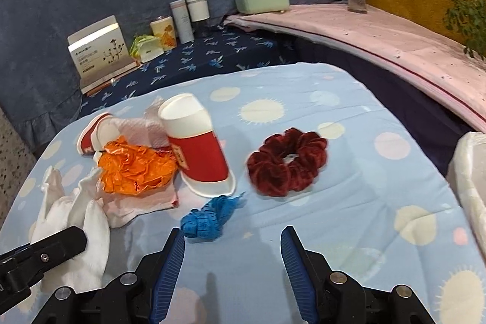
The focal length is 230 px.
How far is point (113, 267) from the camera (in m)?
0.186
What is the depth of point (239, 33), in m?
0.797
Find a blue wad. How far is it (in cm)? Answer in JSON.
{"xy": [208, 218], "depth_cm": 18.4}
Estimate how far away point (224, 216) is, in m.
0.200
